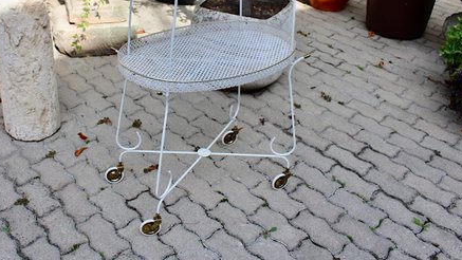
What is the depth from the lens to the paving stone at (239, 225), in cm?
247.1
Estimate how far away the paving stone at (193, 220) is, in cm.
249.0
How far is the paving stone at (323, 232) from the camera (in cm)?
243.0
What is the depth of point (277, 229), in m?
2.441
